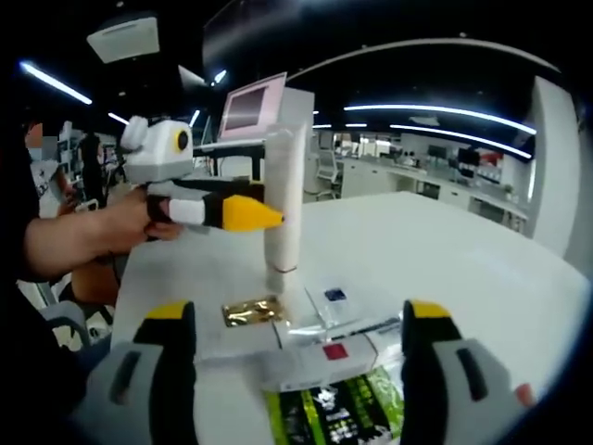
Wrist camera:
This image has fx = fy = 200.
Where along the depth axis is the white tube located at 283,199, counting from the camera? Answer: Around 18.0 cm.
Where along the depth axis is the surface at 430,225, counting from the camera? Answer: Around 44.1 cm.
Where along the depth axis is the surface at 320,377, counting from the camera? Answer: Around 9.6 cm.
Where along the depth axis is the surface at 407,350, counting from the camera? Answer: Around 6.8 cm.
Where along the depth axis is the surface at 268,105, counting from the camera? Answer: Around 54.5 cm.
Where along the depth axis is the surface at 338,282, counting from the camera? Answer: Around 24.1 cm.
